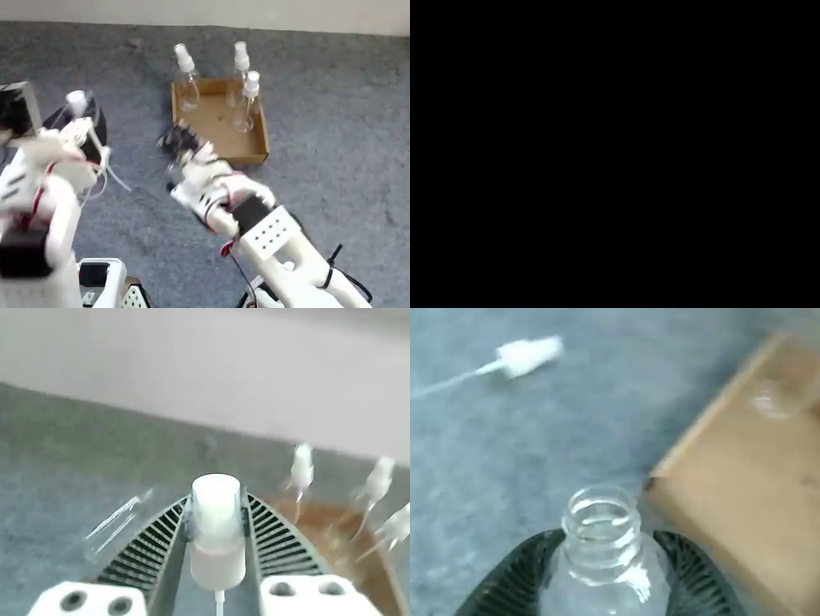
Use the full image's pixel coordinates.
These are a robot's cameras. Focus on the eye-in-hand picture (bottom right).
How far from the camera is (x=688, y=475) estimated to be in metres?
0.243

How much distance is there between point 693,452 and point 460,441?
0.161m

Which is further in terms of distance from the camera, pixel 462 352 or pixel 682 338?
pixel 682 338

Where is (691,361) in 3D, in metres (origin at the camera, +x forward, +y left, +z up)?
(0.276, -0.061, 0.079)

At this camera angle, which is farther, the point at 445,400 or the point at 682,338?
the point at 682,338

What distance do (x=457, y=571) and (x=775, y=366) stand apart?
258 mm

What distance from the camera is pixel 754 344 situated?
0.942 ft

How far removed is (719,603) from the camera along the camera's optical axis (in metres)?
0.087

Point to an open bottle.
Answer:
[599,548]

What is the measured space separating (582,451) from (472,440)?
0.243 ft

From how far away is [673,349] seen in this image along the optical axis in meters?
0.278

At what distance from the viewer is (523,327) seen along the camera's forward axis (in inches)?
10.69

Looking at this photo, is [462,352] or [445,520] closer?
[445,520]

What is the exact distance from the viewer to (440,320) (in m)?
0.267

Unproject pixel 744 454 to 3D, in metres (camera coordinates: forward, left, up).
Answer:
(0.252, -0.095, 0.005)

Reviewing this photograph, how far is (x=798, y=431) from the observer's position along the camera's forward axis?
0.263 metres

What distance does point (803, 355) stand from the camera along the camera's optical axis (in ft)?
0.760

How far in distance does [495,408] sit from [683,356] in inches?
5.84
